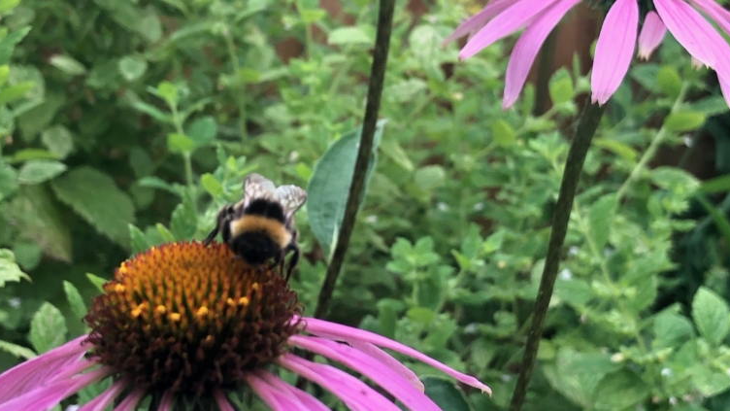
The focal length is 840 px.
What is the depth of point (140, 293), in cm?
13.2
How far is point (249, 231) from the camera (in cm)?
14.2
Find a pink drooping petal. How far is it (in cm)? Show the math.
Position in the image: (383, 343)
Opposite edges: (302, 317), (489, 388)
Apparent span = sqrt((489 - 302)**2 + (388 - 317)**2) = 200 px
Physical span ~ 3.3 cm
Distance from the camera = focal length * physical span / apparent span = 840 * 3.3 / 200 = 13.9 cm
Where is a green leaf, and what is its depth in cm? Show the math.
Position in the image: (337, 185)
Opposite edges: (315, 237), (381, 119)
Apparent span = sqrt((381 - 315)**2 + (237 - 119)**2) = 135 px
Physical span ~ 2.6 cm
Distance from the camera = focal length * physical span / apparent span = 840 * 2.6 / 135 = 16.2 cm
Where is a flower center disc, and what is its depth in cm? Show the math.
Position in the image: (191, 320)
Opposite edges: (87, 325), (299, 310)
Apparent span = sqrt((299 - 87)**2 + (325 - 310)**2) = 213 px
Physical span ~ 3.3 cm
Distance from the camera = focal length * physical span / apparent span = 840 * 3.3 / 213 = 13.0 cm
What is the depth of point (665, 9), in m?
0.121
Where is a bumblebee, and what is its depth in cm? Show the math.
Position in the image: (261, 223)
Opposite edges: (258, 264), (266, 179)
Apparent span = sqrt((266 - 258)**2 + (264 - 179)**2) = 85 px
Physical span ~ 1.5 cm
Distance from the camera = focal length * physical span / apparent span = 840 * 1.5 / 85 = 14.8 cm
